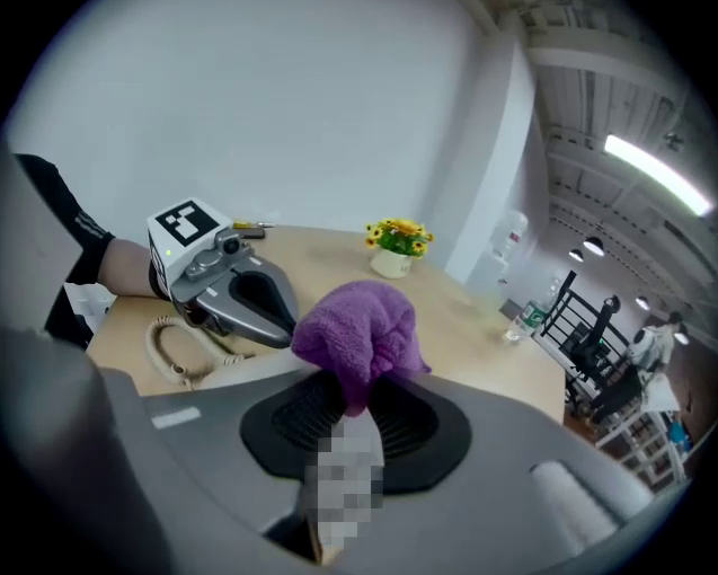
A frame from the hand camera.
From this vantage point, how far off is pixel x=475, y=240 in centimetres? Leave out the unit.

105.9

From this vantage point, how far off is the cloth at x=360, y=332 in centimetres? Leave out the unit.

8.5

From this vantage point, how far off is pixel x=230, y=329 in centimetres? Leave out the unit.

14.2

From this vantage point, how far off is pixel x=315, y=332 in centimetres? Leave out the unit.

8.3

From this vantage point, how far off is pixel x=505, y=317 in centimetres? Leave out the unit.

48.9

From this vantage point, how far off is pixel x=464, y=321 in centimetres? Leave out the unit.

41.1

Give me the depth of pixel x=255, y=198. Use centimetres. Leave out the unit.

58.5

